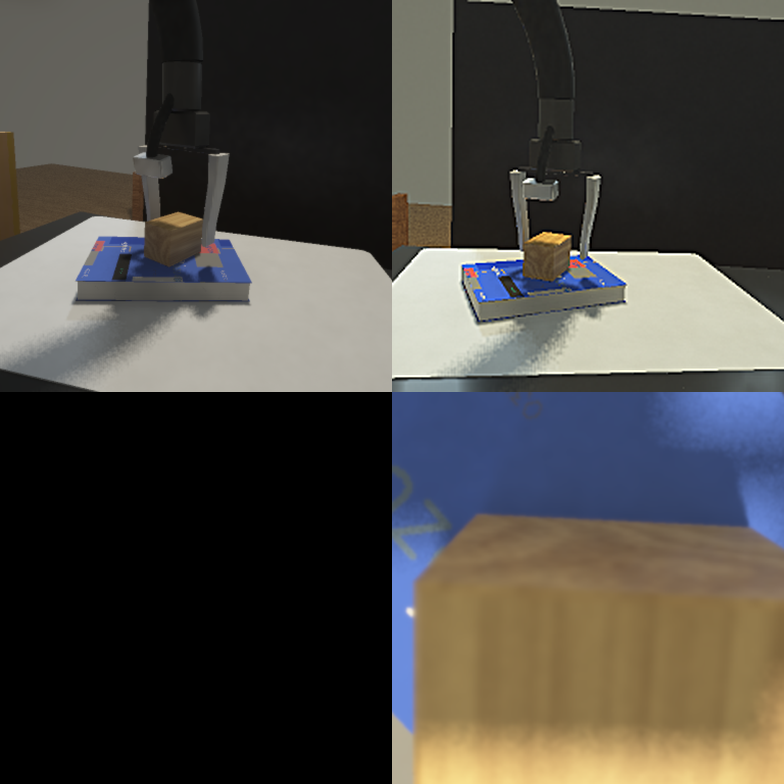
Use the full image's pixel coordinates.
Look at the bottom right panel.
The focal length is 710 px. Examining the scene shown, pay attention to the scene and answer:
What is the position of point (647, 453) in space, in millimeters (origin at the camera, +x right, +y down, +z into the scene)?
(10, -24, 124)

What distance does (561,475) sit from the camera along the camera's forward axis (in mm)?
125

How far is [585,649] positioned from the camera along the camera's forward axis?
7.6 centimetres

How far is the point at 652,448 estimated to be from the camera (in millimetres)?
124

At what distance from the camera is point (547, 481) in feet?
0.410

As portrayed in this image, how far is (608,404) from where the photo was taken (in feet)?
0.400

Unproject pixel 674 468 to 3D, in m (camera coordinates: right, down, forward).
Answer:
(0.015, -0.021, 0.125)

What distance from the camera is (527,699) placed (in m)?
0.077

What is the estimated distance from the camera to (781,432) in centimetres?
12.4

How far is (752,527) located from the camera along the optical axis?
0.128 meters
